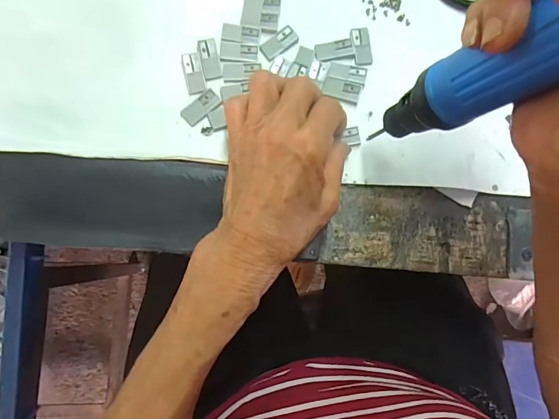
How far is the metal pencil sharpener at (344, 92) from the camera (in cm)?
28.1
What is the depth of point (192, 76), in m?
0.269
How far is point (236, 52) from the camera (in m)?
0.276
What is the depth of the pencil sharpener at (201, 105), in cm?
26.9
